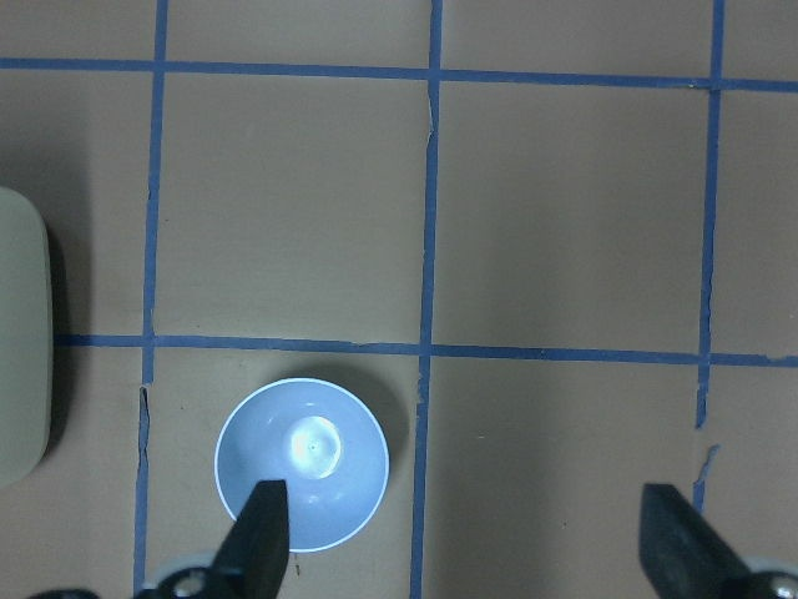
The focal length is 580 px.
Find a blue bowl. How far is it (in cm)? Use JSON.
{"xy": [301, 431], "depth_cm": 49.8}
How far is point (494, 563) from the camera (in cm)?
50.3
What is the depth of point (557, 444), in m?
0.502
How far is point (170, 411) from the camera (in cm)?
51.0
